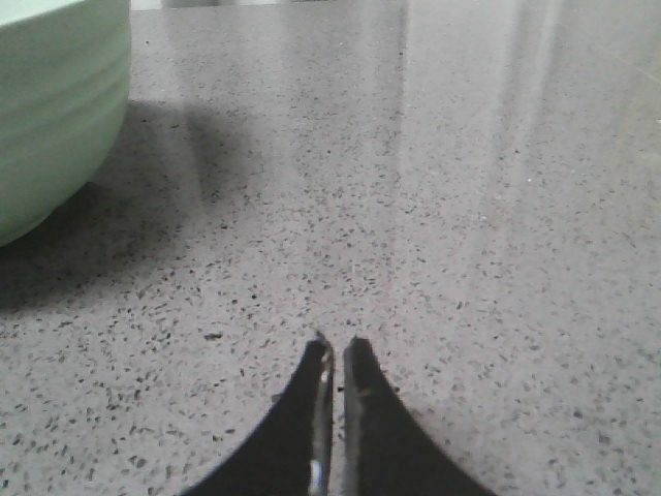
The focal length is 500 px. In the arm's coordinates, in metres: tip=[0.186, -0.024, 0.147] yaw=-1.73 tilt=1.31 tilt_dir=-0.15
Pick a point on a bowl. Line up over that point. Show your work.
Bowl: at (53, 104)
Where the gripper would land: (345, 463)
Gap right in the image ~ -0.090 m
Gap up in the image ~ 0.088 m
Image right, in the arm's axes = (cos(yaw), sin(yaw)) = (cos(-1.73), sin(-1.73)) = (-0.159, -0.987)
Image up, in the arm's axes = (-sin(yaw), cos(yaw)) = (0.987, -0.159)
Move = gap right * image right + gap up * image up = -0.090 * (-0.159, -0.987) + 0.088 * (0.987, -0.159) = (0.101, 0.075) m
New position = tip + move = (0.186, -0.024) + (0.101, 0.075) = (0.287, 0.051) m
Distance to move = sqrt(0.101**2 + 0.075**2) = 0.126 m
Lined up already (within 0.02 m)? 0.126 >= 0.02, so no
